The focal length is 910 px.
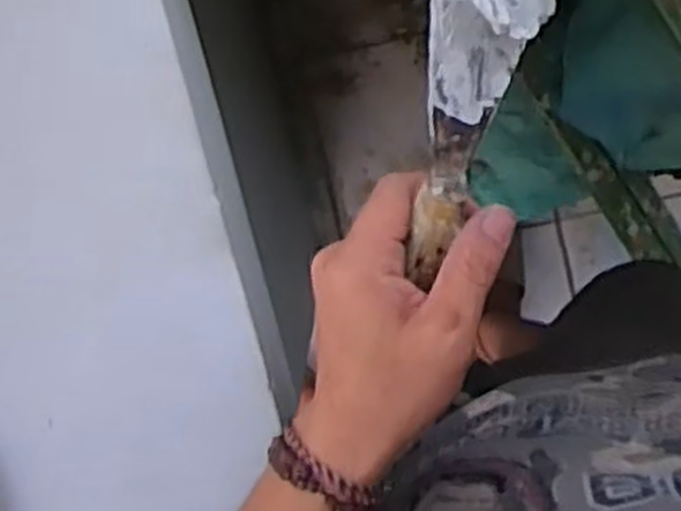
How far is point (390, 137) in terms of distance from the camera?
50.88 inches

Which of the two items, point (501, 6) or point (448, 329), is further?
point (448, 329)

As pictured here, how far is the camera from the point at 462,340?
1.185ft

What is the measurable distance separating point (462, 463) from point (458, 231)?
0.124m

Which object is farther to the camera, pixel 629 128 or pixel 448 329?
pixel 629 128

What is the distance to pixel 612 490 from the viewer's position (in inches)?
14.05

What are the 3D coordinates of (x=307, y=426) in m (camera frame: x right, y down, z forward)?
(-0.015, 0.074, 0.399)

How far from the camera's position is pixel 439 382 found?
0.367m

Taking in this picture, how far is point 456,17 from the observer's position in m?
0.331

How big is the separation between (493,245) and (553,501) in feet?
0.332

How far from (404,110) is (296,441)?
927mm

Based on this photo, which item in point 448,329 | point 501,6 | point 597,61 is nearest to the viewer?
point 501,6

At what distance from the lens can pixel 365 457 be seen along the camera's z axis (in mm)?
385

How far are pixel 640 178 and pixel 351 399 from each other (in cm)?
80.2

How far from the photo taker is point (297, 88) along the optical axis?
128.9 centimetres

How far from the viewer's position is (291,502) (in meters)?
0.389

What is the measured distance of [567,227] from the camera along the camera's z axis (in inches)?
52.03

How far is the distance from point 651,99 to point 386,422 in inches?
25.13

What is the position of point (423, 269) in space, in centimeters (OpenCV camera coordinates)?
(3.3, 0.5, 38.3)

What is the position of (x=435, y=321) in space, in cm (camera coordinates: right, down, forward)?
(3.6, 2.5, 36.2)

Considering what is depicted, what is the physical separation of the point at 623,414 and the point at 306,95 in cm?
90.5

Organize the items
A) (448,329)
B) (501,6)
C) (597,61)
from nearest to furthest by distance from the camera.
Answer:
(501,6) < (448,329) < (597,61)
